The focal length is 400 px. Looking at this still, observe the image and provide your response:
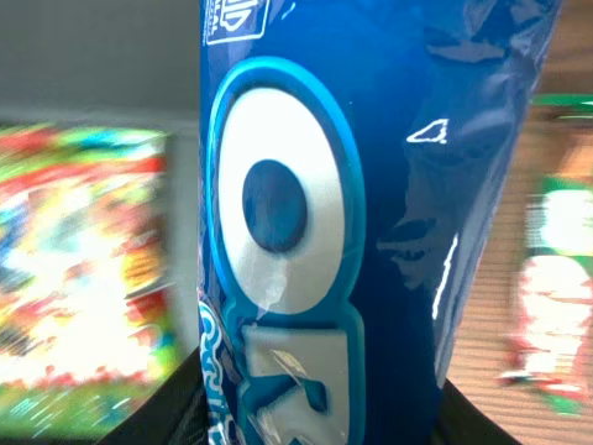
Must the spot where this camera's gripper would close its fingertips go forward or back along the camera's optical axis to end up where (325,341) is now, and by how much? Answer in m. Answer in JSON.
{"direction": "back", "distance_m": 0.035}

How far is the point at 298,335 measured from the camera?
61mm

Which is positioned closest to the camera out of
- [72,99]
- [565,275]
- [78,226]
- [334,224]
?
[334,224]

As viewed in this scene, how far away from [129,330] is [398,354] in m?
0.199

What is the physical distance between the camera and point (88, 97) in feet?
0.491

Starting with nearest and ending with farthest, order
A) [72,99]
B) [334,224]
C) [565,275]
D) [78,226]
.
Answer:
[334,224], [72,99], [565,275], [78,226]

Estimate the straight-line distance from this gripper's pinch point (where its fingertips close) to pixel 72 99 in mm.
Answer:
130

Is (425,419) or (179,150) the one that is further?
(179,150)

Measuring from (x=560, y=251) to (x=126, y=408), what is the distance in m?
0.242

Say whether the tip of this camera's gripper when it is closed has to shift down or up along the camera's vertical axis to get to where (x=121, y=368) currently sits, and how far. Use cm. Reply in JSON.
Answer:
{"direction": "down", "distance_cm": 4.7}

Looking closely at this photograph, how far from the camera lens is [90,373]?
0.224 m

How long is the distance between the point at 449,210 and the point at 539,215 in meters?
0.161

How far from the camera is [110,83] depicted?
149mm

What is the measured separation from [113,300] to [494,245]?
0.655ft

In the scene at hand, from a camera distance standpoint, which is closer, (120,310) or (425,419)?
(425,419)

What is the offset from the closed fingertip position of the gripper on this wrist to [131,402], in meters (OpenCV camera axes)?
(-0.093, 0.066, 0.130)

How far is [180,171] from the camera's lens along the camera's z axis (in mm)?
209

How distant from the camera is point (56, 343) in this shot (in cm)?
22.5

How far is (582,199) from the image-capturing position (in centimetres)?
18.2

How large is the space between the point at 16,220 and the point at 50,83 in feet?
0.332

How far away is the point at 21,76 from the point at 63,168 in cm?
6.3

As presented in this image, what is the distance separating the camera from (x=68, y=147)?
20.8cm

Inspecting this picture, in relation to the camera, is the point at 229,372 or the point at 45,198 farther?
the point at 45,198

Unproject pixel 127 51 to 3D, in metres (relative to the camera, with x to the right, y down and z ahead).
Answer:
(-0.063, -0.064, 0.150)

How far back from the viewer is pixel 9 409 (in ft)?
0.752

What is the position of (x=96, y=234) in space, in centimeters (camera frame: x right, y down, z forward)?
(-10.4, 0.6, 21.0)

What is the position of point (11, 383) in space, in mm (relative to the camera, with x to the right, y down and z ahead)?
(-163, 92, 229)
